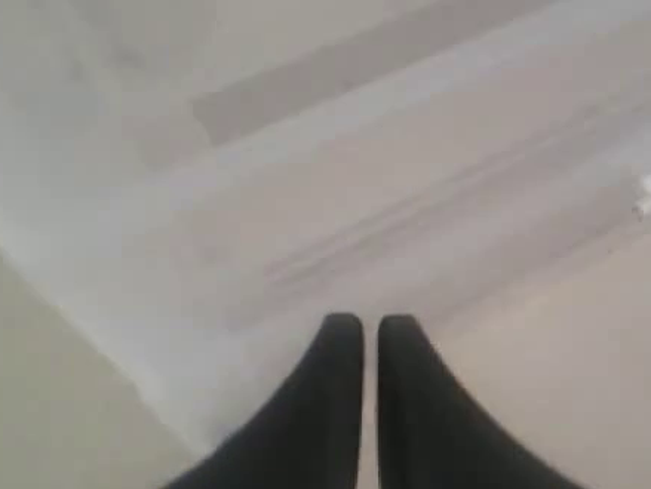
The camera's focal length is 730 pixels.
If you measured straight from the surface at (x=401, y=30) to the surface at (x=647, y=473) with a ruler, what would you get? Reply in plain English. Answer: I get 0.199m.
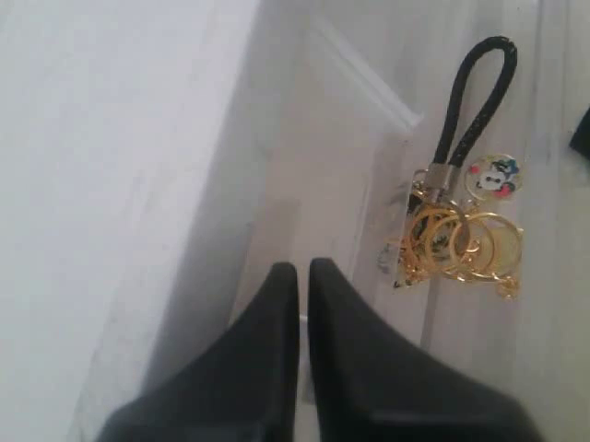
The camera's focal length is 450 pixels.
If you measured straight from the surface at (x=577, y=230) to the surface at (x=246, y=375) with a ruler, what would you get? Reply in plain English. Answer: I get 0.266m.
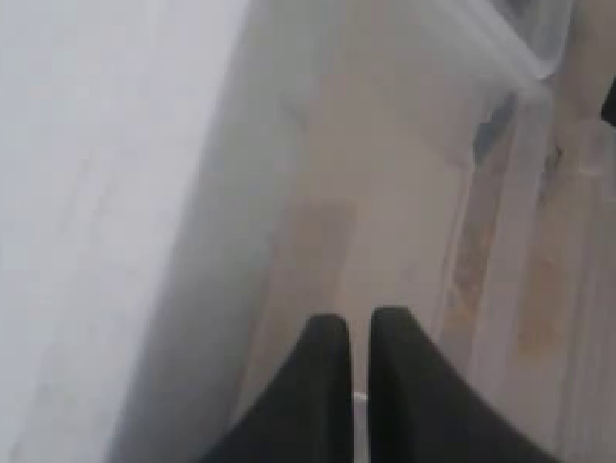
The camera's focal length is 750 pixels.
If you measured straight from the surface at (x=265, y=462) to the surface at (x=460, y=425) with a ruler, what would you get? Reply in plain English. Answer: I get 0.020m.
